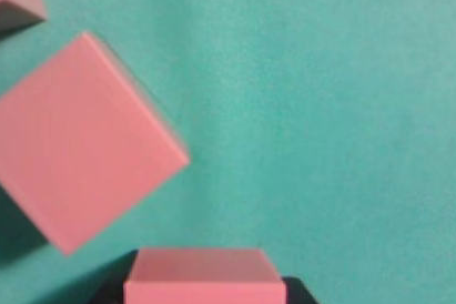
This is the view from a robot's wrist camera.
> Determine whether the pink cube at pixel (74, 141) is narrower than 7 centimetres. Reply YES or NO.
YES
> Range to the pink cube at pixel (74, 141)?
It's roughly 10.0 centimetres from the lens.
